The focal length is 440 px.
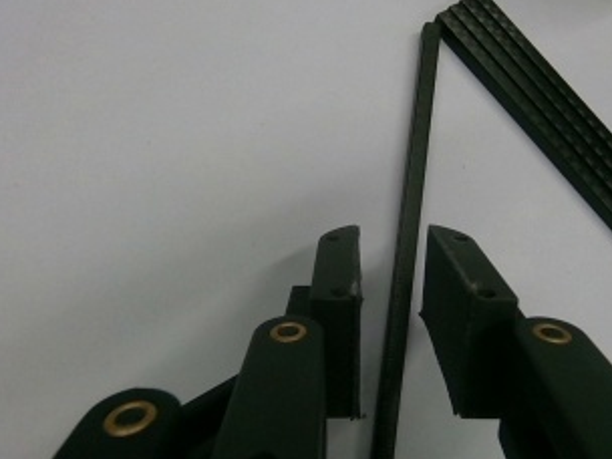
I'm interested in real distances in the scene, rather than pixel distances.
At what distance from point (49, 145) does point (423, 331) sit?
11.3 cm

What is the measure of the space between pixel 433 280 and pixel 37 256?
9.7cm

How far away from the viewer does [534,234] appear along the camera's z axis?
0.12 m

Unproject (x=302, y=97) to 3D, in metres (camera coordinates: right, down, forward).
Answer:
(-0.001, -0.041, 0.138)

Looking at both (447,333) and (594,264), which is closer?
(447,333)

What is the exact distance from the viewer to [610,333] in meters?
0.11

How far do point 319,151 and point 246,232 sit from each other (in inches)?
1.29

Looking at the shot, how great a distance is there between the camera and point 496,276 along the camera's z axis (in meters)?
0.07

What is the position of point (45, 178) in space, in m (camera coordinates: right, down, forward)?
(-0.069, -0.014, 0.124)

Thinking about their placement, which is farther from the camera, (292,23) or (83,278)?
(292,23)

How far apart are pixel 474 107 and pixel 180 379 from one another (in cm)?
11.9

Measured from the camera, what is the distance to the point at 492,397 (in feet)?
0.23

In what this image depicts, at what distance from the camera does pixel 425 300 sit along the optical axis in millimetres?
98

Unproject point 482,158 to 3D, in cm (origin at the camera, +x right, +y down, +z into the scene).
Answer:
(5.6, -2.3, 13.3)

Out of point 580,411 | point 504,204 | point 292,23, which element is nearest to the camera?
point 580,411

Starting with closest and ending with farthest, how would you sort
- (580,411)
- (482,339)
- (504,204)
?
(580,411) → (482,339) → (504,204)

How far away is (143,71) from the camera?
139 mm

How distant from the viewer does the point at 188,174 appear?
0.414ft

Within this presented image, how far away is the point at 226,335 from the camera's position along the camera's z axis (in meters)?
0.11

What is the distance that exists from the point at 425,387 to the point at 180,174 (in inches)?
3.43

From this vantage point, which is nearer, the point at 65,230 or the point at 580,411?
the point at 580,411

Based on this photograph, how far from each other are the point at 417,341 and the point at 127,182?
0.290ft

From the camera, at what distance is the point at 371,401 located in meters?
0.10
